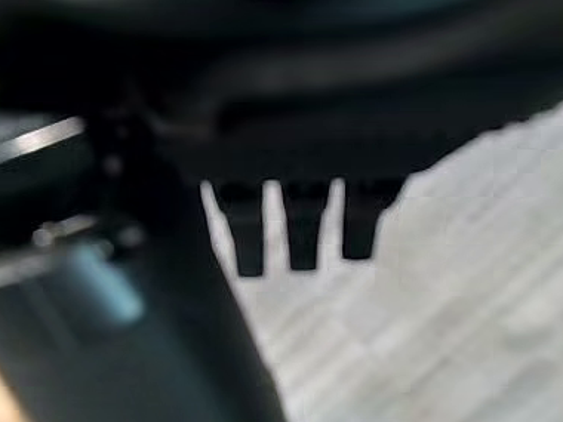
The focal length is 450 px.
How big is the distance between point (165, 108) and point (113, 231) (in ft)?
0.131

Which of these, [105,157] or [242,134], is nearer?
[242,134]

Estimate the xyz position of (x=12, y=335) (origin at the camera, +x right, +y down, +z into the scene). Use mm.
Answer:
(-53, 25, 89)

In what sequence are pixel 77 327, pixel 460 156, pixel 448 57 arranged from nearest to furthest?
pixel 448 57
pixel 77 327
pixel 460 156

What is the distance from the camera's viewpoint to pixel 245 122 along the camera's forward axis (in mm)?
68

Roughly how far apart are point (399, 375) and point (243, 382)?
2.032 feet

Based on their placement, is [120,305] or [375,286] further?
[375,286]

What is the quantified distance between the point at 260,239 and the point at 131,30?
0.371ft

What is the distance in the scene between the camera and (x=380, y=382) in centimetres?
66.0

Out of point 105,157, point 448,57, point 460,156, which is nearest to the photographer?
point 448,57

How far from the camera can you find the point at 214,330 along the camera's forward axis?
0.298 feet

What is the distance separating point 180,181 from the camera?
0.328ft

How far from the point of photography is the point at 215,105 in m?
0.064

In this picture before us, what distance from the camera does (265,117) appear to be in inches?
2.66

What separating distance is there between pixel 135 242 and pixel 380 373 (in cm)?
65.3

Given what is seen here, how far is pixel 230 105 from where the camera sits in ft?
0.212

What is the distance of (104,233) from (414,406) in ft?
2.092

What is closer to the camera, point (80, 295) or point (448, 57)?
point (448, 57)

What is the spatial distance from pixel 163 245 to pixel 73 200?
0.030 m

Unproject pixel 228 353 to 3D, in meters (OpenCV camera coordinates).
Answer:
(-0.012, 0.031, 0.094)

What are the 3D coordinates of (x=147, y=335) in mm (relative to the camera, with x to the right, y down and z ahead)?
(-26, 24, 84)

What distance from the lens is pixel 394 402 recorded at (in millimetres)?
634

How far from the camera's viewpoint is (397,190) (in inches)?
5.27
